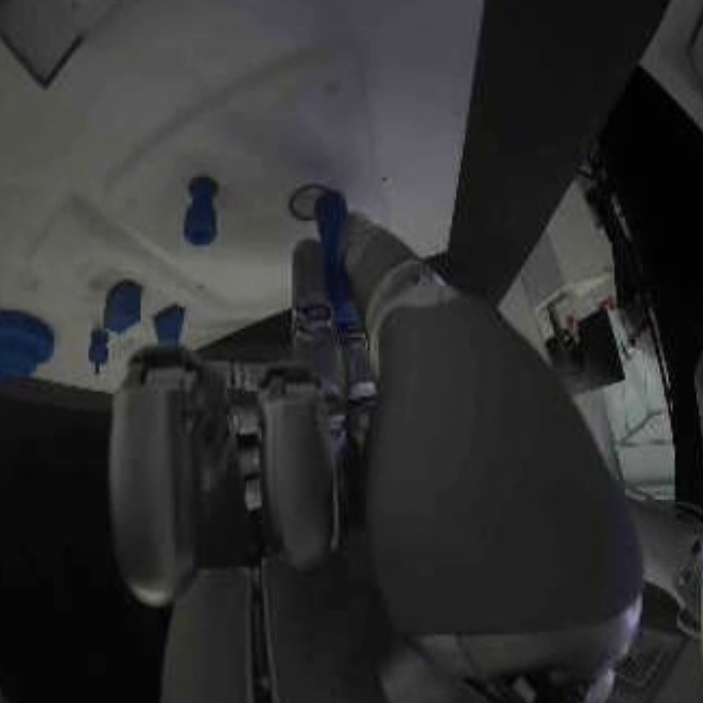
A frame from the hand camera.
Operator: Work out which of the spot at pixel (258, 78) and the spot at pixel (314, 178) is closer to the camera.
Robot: spot at pixel (258, 78)
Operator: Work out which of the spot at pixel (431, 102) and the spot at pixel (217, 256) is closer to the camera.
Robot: spot at pixel (431, 102)
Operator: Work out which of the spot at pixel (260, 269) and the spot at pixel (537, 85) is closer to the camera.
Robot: spot at pixel (537, 85)
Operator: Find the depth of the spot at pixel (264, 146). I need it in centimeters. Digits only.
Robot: 10.6
